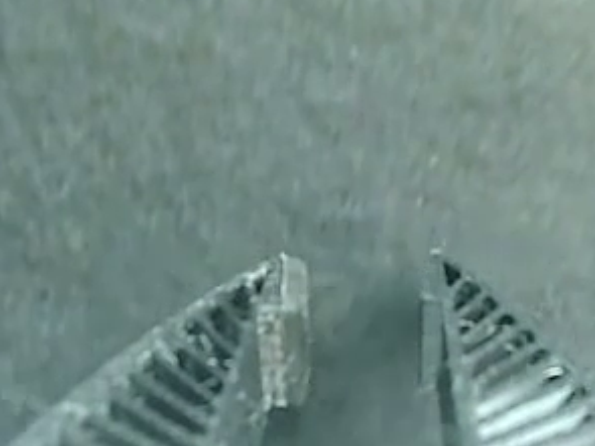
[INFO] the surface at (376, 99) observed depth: 134 millimeters
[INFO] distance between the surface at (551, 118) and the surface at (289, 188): 41 millimeters
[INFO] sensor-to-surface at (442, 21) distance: 135 millimeters
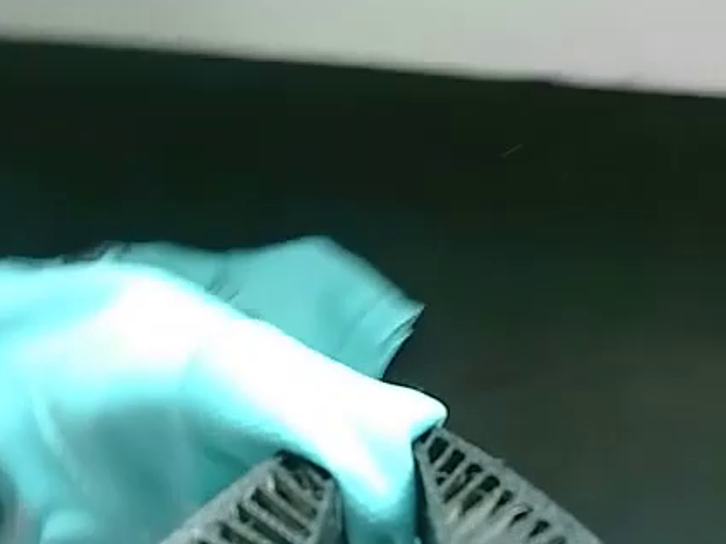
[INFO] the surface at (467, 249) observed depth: 380 millimeters
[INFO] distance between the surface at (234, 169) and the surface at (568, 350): 192 millimeters
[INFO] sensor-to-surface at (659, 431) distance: 337 millimeters
